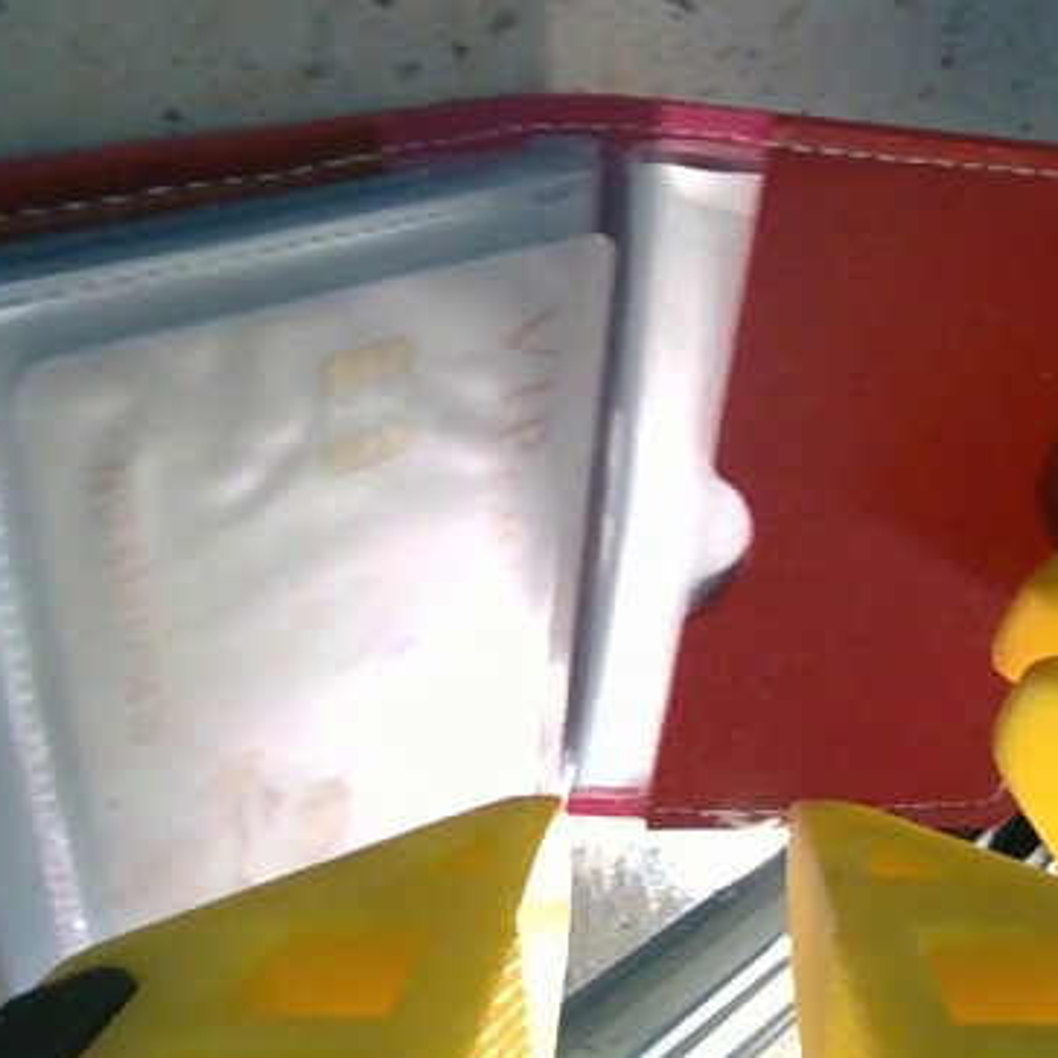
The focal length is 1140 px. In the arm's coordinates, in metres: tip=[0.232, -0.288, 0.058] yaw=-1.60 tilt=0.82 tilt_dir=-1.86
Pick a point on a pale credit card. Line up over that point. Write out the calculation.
Pale credit card: pixel (284, 558)
Going straight down, the gripper lands at: (419, 629)
Gap right in the picture ≈ -0.012 m
Gap up in the picture ≈ 0.018 m
Picture right, in the arm's axes = (cos(yaw), sin(yaw)) = (cos(-1.60), sin(-1.60)) = (-0.029, -1.000)
Picture up, in the arm's axes = (-sin(yaw), cos(yaw)) = (1.000, -0.029)
Move = gap right × picture right + gap up × picture up = -0.012 × (-0.029, -1.000) + 0.018 × (1.000, -0.029) = (0.018, 0.011) m
Goal = tip + move = (0.232, -0.288) + (0.018, 0.011) = (0.250, -0.277) m
Length of the move = √(0.018² + 0.011²) = 0.021 m
Lined up before the move (within 0.02 m)? 0.021 ≥ 0.02, so no
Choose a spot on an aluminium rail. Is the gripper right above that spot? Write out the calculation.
Aluminium rail: pixel (663, 1041)
Going straight down, the gripper lands at: (419, 629)
Gap right in the picture ≈ 0.045 m
Gap up in the picture ≈ -0.179 m
Picture right, in the arm's axes = (cos(yaw), sin(yaw)) = (cos(-1.60), sin(-1.60)) = (-0.029, -1.000)
Picture up, in the arm's axes = (-sin(yaw), cos(yaw)) = (1.000, -0.029)
Move = gap right × picture right + gap up × picture up = 0.045 × (-0.029, -1.000) + (-0.179) × (1.000, -0.029) = (-0.180, -0.040) m
Goal = tip + move = (0.232, -0.288) + (-0.180, -0.040) = (0.052, -0.328) m
Length of the move = √((-0.180)² + (-0.040)²) = 0.184 m
Lined up (within 0.02 m)? 0.184 ≥ 0.02, so no
